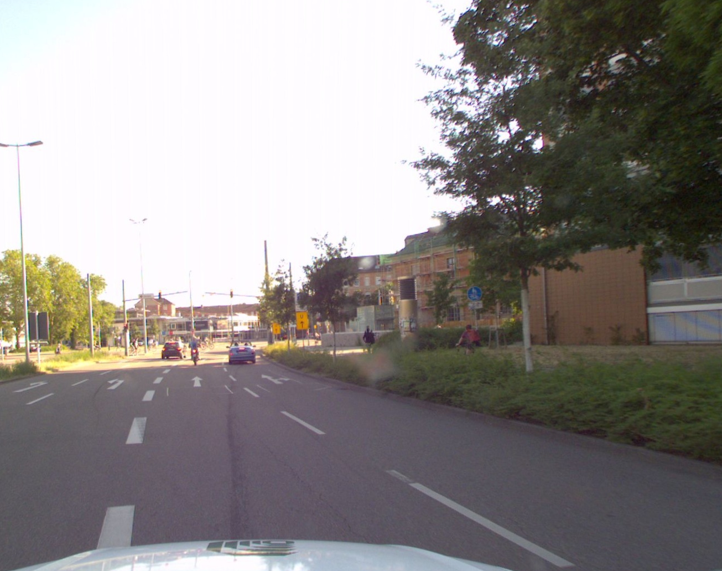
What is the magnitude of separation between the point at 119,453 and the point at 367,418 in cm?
480

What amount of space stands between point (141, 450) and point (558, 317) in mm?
27917

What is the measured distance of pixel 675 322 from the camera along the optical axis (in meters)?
27.7

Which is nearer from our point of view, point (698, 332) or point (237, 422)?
point (237, 422)

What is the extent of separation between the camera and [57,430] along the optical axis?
830 centimetres

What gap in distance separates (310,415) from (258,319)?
33.2 meters

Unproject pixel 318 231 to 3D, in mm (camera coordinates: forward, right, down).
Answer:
(21101, -1803, -2022)

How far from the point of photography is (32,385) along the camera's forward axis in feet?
59.0

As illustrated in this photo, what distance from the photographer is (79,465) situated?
19.6 feet

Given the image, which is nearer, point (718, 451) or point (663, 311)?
point (718, 451)

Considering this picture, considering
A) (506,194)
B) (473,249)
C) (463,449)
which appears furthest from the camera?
(473,249)

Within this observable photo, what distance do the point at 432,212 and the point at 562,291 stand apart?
891 inches

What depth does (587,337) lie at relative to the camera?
3041cm

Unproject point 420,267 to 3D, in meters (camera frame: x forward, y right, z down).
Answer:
(68.97, 6.43, -2.03)

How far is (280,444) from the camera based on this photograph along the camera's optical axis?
7571mm

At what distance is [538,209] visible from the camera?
33.2 ft

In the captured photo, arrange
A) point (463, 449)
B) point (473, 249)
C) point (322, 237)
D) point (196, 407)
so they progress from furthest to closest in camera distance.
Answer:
1. point (322, 237)
2. point (196, 407)
3. point (473, 249)
4. point (463, 449)

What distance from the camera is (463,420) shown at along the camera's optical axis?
1004 cm

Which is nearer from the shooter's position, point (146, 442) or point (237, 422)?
point (146, 442)

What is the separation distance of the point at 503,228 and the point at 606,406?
4045 mm

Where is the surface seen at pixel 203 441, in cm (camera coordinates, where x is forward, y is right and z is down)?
(771, -241, 234)

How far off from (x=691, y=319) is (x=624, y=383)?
2185cm

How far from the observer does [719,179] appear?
56.1 ft
